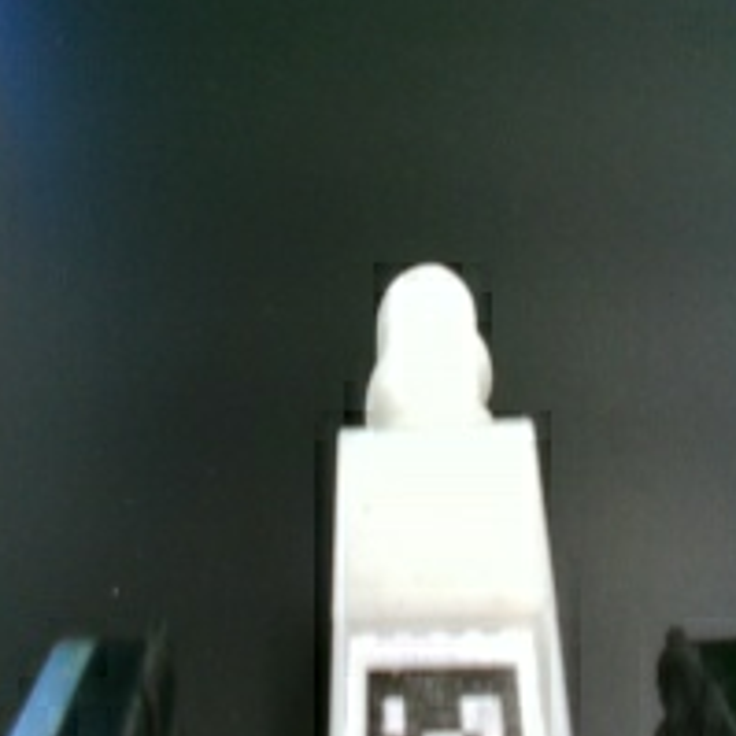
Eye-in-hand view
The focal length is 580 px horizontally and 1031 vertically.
(1) Estimate the extra distance from the camera to the spot at <560, 382> compared with the spot at <427, 704>.
Solution: 58 mm, approximately.
(2) Find the distance between the spot at <538, 138> and the camera.
Solution: Roughly 166 mm.
(3) Give me the depth of the spot at <149, 305>.
Solution: Looks like 152 mm.
(4) Give the 3D distance separating the spot at <538, 138> and the spot at <179, 308>.
Solution: It comes to 102 mm.
